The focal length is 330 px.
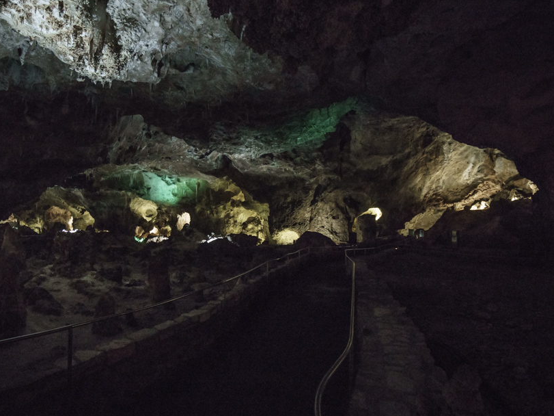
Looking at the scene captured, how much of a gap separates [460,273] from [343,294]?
4.99m

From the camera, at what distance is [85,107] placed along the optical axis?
17.7 m

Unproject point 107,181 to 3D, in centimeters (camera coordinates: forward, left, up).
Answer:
(2819, 1529, 236)

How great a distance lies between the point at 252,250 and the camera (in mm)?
18665

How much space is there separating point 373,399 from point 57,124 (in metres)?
20.6

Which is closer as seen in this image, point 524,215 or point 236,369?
point 236,369

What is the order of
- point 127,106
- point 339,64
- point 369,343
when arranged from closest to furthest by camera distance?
point 369,343
point 339,64
point 127,106

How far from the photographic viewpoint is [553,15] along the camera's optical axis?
10842mm

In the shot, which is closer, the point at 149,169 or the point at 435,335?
the point at 435,335

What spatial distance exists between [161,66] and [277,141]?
382 inches

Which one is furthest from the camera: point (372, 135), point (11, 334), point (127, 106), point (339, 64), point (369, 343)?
point (372, 135)

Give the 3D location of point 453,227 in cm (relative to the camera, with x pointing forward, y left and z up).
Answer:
(2083, -1056, -121)

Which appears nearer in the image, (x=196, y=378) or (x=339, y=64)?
(x=196, y=378)

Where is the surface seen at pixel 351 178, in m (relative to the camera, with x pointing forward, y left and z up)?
(25.61, -5.55, 2.18)

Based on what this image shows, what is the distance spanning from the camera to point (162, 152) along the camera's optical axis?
80.5 feet

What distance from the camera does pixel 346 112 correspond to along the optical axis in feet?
68.6

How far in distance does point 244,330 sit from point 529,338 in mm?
4383

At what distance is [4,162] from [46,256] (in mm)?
6232

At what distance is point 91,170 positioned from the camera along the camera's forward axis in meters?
25.4

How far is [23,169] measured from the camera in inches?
717

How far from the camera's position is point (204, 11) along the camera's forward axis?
1149 centimetres

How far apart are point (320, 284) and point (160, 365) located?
22.6ft

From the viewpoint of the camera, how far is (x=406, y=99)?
631 inches
